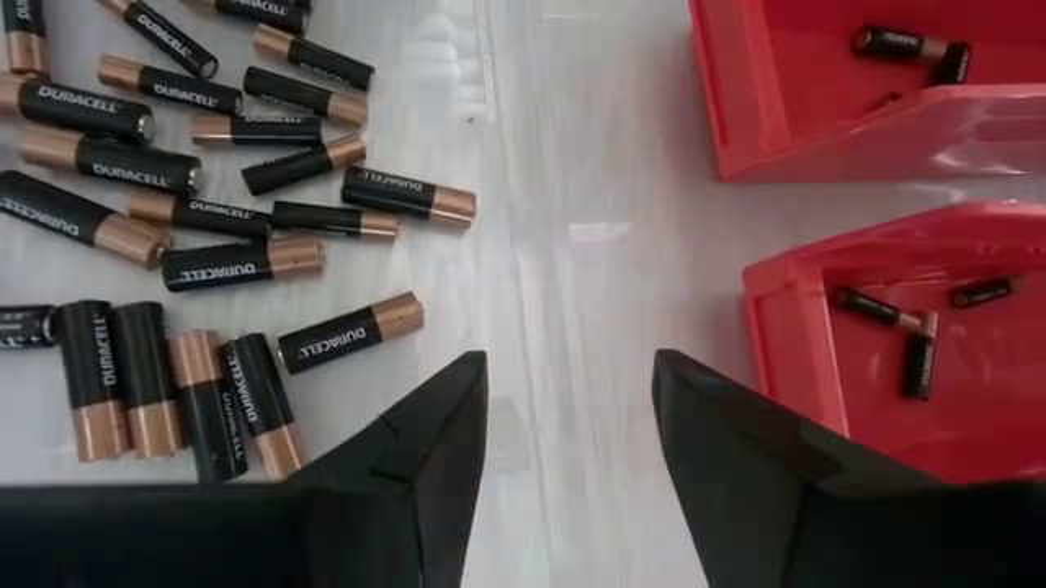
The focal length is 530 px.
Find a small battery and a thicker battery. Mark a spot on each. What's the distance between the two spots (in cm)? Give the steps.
Small battery: pixel (26, 334), depth ≈ 15.7 cm
Thicker battery: pixel (324, 342), depth ≈ 17.7 cm
Offset in the image plane ≈ 8.2 cm
Depth offset = 17.7 − 15.7 = 2.0 cm
Straight-line distance = √(offset in the image plane² + depth offset²) = √(8.2² + 2.0²) = 8.4 cm
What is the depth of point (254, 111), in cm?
19.5
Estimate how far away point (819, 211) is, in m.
0.258
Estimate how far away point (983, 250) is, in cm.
18.3
